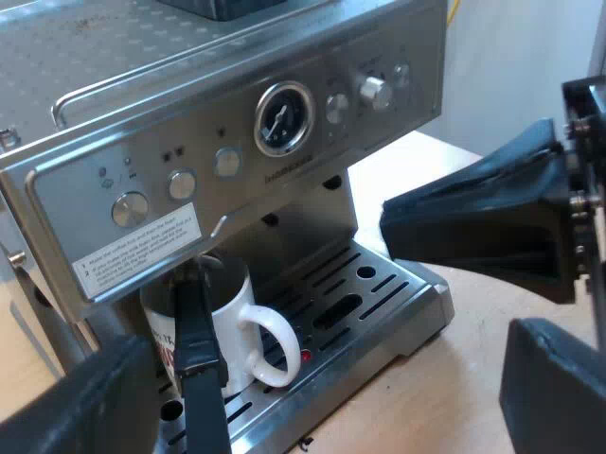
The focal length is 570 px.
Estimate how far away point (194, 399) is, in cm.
29.0
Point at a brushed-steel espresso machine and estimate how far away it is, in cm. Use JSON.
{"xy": [171, 134], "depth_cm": 28.4}
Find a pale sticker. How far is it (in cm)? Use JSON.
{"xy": [104, 269], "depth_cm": 29.1}
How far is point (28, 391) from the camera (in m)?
0.542
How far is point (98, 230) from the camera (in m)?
0.278
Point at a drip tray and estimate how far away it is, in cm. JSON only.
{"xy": [361, 311], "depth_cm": 51.5}
